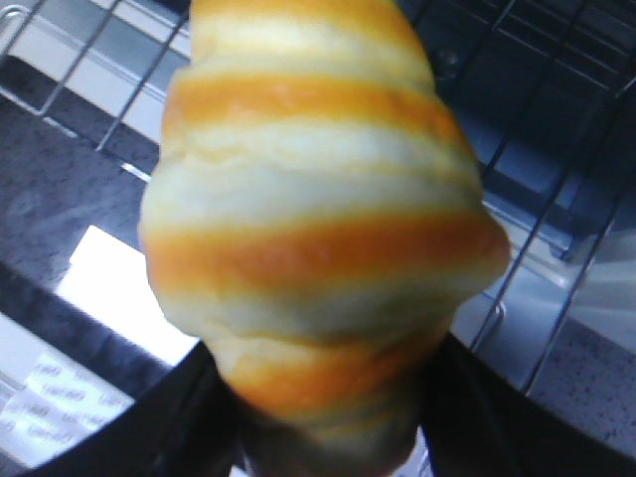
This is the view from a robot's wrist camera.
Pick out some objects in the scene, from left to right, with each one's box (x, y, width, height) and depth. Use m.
- metal wire rack: [0, 0, 636, 392], 0.212 m
- white paper: [56, 226, 142, 140], 0.226 m

